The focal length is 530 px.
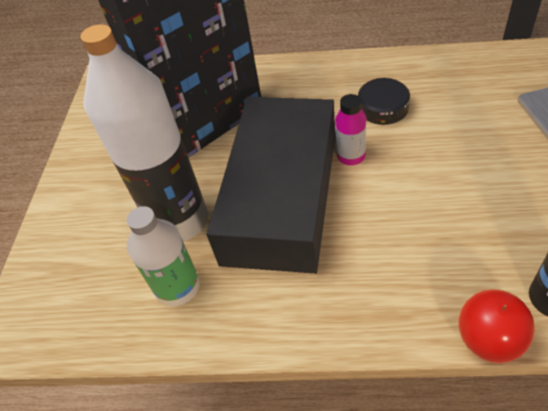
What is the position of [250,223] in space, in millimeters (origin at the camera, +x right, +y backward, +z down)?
(-29, -661, 22)

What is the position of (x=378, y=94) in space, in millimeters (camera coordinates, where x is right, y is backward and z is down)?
(170, -843, -181)

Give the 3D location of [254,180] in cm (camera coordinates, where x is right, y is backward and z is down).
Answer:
(-2.5, -70.4, -3.3)

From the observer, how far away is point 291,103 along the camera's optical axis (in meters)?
0.789

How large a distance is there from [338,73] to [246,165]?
32.3cm

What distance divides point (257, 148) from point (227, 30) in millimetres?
179

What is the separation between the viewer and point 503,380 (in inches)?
46.20

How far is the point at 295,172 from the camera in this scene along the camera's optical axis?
704mm

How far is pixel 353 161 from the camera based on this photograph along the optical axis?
0.794 metres

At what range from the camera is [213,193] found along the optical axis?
0.801 m

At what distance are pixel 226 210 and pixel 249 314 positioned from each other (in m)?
0.135

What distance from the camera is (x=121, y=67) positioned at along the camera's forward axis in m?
0.554

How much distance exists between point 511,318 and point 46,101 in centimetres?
189.3

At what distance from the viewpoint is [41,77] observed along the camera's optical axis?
2.101 metres

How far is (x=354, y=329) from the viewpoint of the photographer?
638mm

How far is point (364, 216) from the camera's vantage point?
29.15 inches
